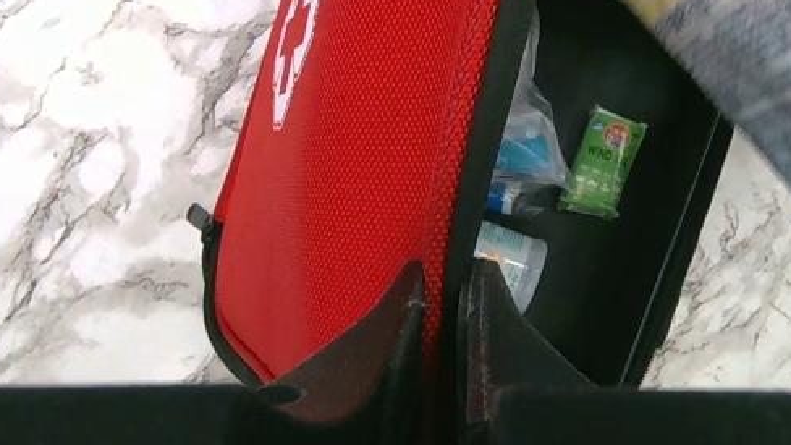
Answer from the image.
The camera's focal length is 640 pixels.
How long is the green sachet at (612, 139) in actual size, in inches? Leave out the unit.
2.4
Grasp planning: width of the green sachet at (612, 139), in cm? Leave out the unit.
3.2
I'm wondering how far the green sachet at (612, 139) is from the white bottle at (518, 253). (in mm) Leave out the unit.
89
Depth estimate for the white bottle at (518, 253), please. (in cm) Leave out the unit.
34.8
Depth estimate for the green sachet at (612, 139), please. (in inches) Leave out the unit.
14.7
